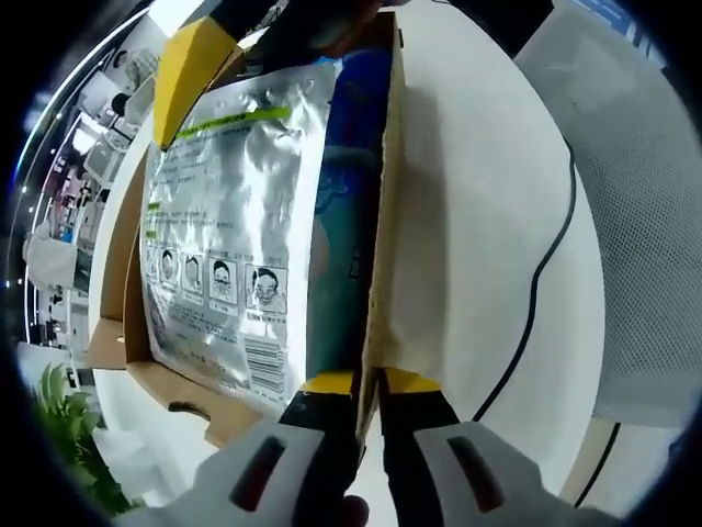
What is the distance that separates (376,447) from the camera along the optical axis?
0.124m

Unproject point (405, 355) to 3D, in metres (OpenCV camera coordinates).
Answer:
(0.025, 0.054, 0.134)

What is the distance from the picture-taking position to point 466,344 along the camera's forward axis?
0.128 m

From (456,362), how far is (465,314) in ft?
0.101

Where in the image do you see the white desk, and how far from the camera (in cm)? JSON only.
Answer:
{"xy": [483, 220], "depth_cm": 14.1}

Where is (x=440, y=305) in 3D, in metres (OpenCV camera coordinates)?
(0.047, 0.024, 0.136)

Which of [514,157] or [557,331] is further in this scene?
[514,157]

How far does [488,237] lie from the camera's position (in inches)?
5.43

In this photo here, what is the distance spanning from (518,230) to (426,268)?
0.242 ft

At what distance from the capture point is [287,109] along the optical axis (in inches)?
4.18

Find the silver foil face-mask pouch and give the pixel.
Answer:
(236, 209)

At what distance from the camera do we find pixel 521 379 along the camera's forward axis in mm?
114

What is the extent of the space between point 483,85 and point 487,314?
0.231 metres

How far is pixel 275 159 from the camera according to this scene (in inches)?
4.10

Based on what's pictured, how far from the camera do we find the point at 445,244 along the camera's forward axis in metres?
0.143

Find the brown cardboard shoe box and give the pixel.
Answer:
(383,220)

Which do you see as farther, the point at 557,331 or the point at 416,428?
the point at 557,331

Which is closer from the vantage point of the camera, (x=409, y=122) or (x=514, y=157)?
(x=514, y=157)

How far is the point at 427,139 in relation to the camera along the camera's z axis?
16.1 centimetres
